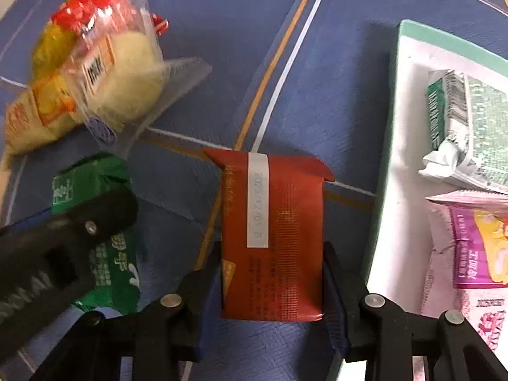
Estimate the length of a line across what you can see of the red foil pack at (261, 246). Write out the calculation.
Physical span ≈ 6.6 cm
Opposite edges: (255, 320), (269, 155)
Span in pixels = √((269 − 255)² + (320 − 155)²) = 166 px
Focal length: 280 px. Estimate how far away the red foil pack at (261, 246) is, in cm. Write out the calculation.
Distance = focal length × physical span ÷ span in pixels = 280 × 6.6 ÷ 166 = 11.1 cm
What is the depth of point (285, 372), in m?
0.116
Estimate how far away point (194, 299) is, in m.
0.079
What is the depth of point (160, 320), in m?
0.067
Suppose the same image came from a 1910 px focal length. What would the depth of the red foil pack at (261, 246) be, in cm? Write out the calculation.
Distance = focal length × physical span ÷ span in pixels = 1910 × 6.6 ÷ 166 = 75.9 cm
